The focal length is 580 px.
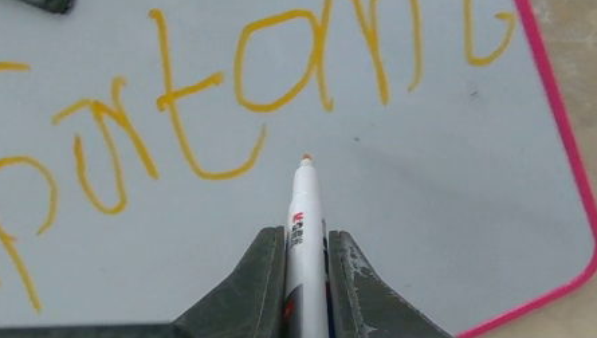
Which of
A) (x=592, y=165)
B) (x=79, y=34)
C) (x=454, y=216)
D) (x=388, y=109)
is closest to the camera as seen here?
(x=79, y=34)

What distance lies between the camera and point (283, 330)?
10.6 cm

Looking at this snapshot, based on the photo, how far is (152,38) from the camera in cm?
21.7

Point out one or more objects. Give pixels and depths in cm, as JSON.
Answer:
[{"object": "board", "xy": [436, 191], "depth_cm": 25.4}, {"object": "white marker", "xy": [306, 217], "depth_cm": 14.3}]

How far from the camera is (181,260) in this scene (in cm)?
25.7

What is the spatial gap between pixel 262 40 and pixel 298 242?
0.11 metres

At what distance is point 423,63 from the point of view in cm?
22.8

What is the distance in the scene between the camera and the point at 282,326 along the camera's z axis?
0.346ft

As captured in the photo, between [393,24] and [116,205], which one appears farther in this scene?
[116,205]

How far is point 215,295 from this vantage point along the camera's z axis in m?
0.10

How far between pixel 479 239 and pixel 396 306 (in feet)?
0.61

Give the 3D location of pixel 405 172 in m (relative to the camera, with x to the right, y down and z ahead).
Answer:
(0.046, 0.001, 0.249)

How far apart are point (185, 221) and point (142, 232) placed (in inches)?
0.73

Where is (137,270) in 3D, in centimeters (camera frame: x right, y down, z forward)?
(-7.0, 4.4, 25.7)

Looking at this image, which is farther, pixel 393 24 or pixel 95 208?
pixel 95 208

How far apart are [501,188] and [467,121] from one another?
0.04 m

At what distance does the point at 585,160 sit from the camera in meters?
0.33

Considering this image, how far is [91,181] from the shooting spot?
0.24 meters
